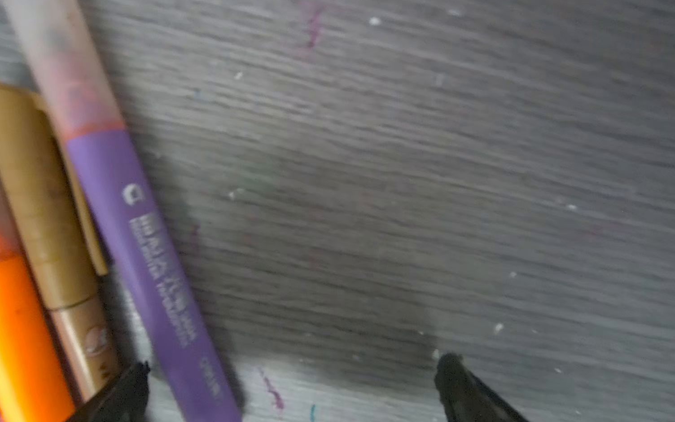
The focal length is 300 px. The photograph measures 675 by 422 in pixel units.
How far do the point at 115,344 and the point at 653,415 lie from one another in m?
0.185

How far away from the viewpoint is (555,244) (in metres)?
0.103

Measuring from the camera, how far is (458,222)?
98 mm

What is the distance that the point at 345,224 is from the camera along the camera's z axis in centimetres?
9.3

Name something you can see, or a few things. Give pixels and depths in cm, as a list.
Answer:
- purple pen [151, 260]: 8.1 cm

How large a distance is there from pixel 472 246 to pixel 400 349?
3.9 centimetres

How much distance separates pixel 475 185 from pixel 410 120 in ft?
0.089

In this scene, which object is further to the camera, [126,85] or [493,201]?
[493,201]

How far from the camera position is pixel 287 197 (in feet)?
0.293

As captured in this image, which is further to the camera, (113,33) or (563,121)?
(563,121)

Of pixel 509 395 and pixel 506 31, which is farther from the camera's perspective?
pixel 509 395

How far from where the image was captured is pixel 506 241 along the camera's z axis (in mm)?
101

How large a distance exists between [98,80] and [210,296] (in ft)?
0.218

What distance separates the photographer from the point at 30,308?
0.262 ft

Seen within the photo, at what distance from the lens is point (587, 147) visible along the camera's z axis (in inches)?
3.86

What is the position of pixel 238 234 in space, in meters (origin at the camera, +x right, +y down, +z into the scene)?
(-0.031, 0.007, 0.090)

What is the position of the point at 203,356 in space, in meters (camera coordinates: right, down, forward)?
(-0.041, 0.042, 0.089)

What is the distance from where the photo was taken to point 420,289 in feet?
0.331
